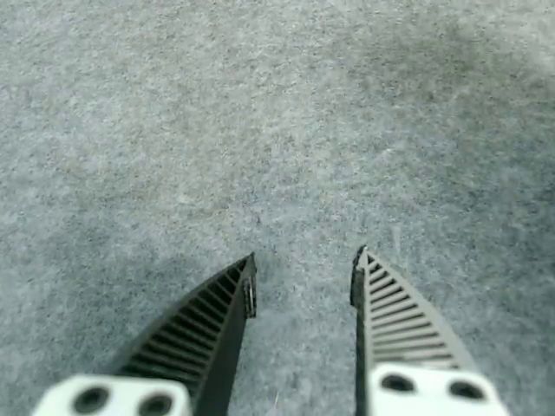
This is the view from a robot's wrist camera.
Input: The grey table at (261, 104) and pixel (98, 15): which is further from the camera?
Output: pixel (98, 15)
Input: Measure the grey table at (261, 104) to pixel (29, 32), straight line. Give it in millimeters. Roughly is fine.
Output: Straight line: 215 mm.
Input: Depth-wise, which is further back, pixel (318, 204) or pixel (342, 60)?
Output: Probably pixel (342, 60).
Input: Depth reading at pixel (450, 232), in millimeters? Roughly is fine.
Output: Its depth is about 179 mm.
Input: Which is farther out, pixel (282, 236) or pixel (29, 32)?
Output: Pixel (29, 32) is more distant.
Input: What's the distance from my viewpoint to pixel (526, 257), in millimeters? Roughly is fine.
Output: I'd estimate 169 mm.
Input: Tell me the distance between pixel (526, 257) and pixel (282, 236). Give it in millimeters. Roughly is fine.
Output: Best guess: 107 mm.
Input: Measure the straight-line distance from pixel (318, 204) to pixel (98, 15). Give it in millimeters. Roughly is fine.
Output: Close to 245 mm.
